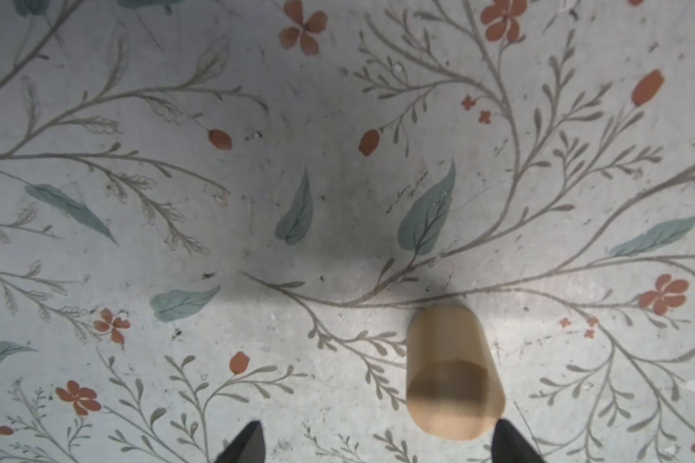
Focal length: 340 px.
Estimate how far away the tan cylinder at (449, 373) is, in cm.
10.3
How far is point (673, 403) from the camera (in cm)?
13.4
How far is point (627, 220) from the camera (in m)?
0.111
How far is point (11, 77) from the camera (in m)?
0.109
